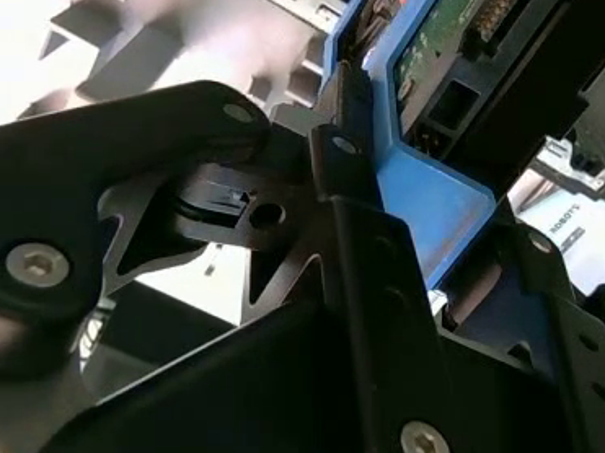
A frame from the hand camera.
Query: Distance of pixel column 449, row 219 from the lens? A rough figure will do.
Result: About 13 centimeters.
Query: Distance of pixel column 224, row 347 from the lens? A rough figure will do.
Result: About 8 centimeters.
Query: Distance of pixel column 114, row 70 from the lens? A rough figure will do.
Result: About 40 centimeters.
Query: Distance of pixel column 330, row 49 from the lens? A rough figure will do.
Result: About 22 centimeters.
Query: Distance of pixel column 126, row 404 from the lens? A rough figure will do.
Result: About 7 centimeters.
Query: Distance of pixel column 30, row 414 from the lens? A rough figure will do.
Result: About 7 centimeters.
